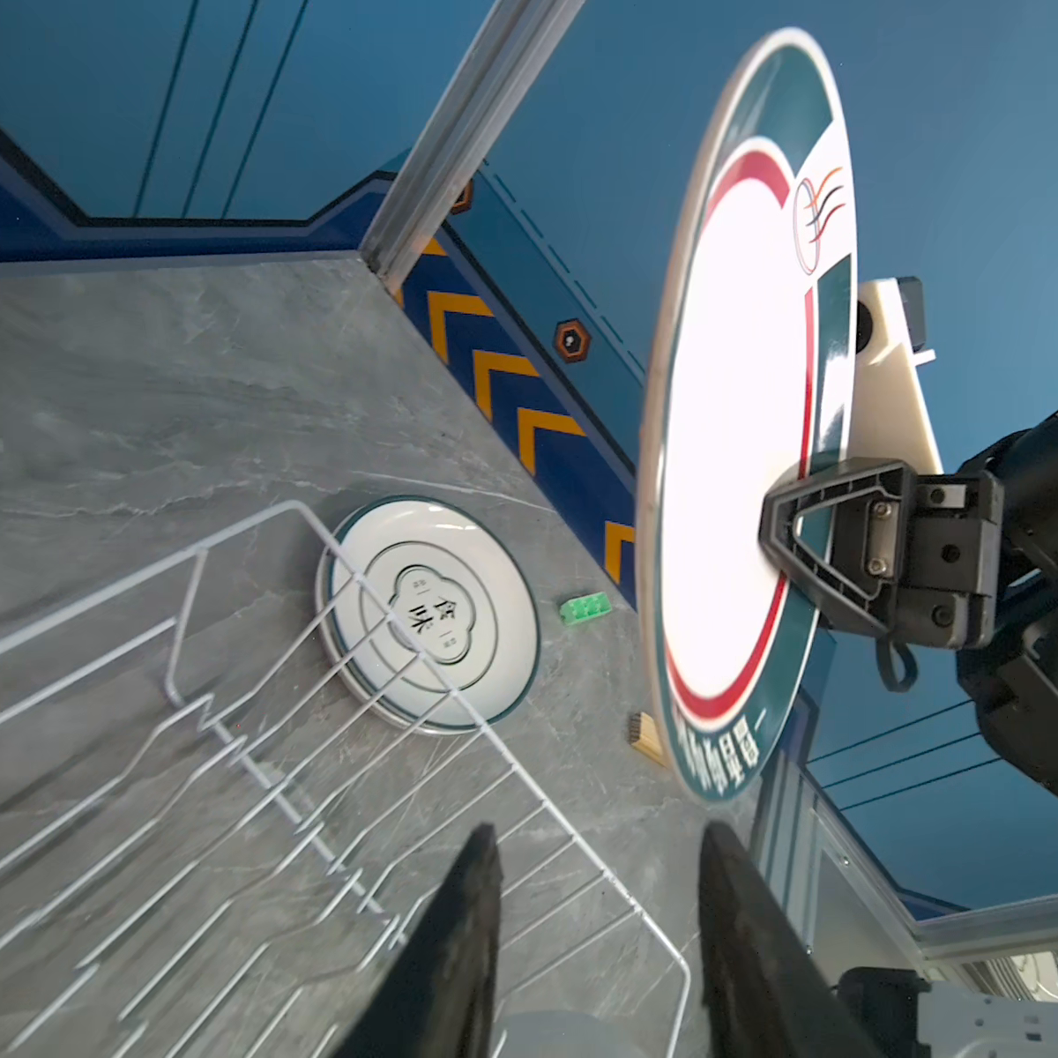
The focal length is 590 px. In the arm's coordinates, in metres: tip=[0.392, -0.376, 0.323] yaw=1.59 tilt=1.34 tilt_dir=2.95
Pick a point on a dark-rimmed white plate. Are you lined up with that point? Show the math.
Dark-rimmed white plate: at (730, 439)
Going straight down, the gripper lands at: (119, 1055)
Error right in the picture ≈ 0.032 m
Error up in the picture ≈ 0.106 m
Picture right, in the arm's axes = (cos(yaw), sin(yaw)) = (cos(1.59), sin(1.59)) = (-0.019, 1.000)
Picture up, in the arm's axes = (-sin(yaw), cos(yaw)) = (-1.000, -0.019)
Move = error right × picture right + error up × picture up = 0.032 × (-0.019, 1.000) + 0.106 × (-1.000, -0.019) = (-0.107, 0.030) m
Target = tip + move = (0.392, -0.376) + (-0.107, 0.030) = (0.285, -0.346) m
Distance to move = √((-0.107)² + 0.030²) = 0.111 m
Lined up (within 0.02 m)? 0.111 ≥ 0.02, so no
